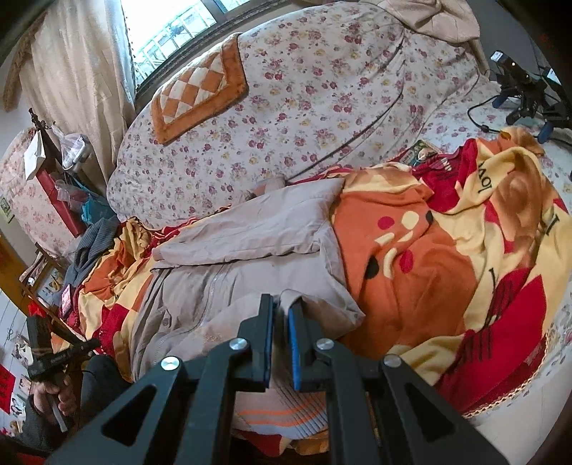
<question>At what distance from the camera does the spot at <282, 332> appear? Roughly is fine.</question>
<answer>Its depth is about 10 cm.</answer>
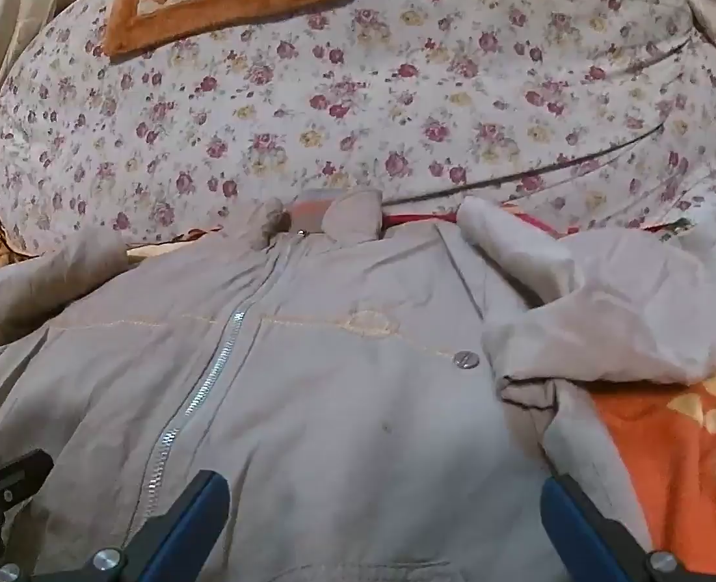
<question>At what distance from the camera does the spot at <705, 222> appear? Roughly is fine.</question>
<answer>Its depth is about 27 cm.</answer>
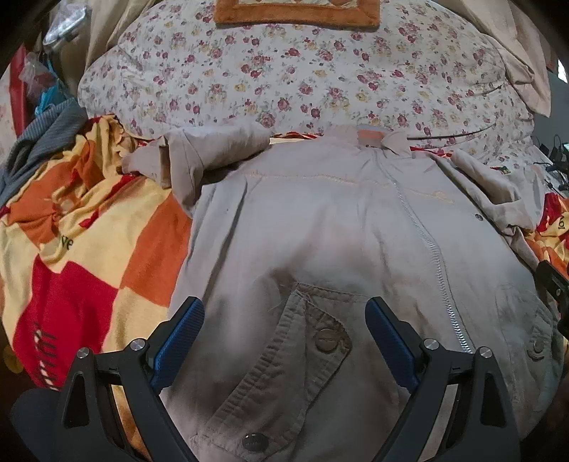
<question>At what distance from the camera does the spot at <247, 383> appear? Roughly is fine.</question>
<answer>Its depth is about 10 cm.</answer>
